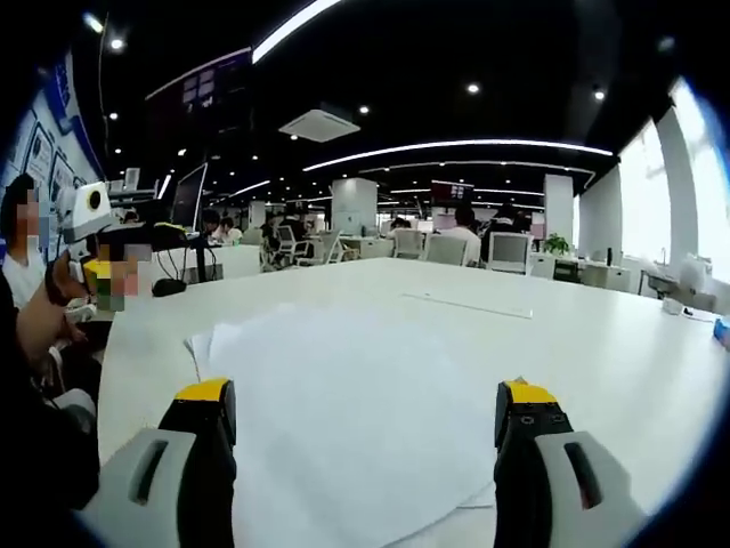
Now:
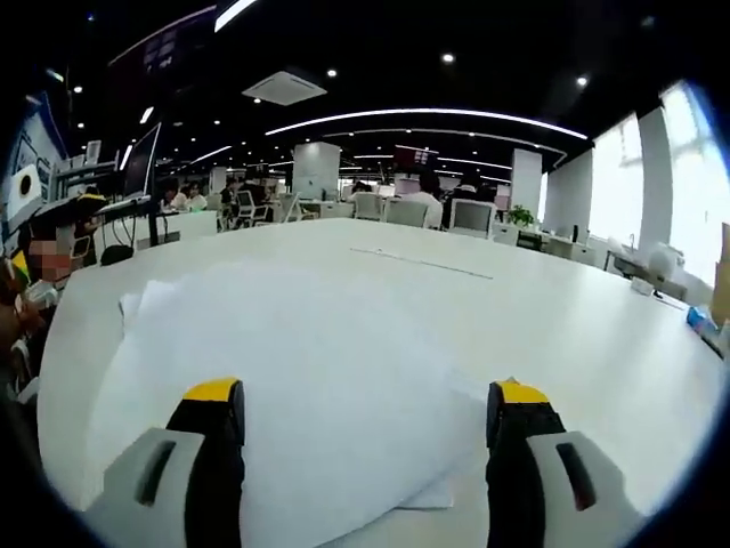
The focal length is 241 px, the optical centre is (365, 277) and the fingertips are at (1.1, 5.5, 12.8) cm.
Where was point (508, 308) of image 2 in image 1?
[544, 345]
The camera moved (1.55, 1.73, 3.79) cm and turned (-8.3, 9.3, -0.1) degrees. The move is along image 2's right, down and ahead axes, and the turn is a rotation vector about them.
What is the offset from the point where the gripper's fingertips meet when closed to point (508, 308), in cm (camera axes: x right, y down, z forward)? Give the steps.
Match in image 1: (544, 345)
Lens distortion: too large to triangulate
Depth ≈ 26.7 cm
Right of the camera ≈ 18.2 cm
Down from the camera ≈ 4.0 cm
Offset = (right, down, depth) - fingertips = (18.2, 4.0, 26.7) - (1.1, 5.5, 12.8) = (17.1, -1.5, 13.9) cm
If I closed now, would that point be between the fingertips? no
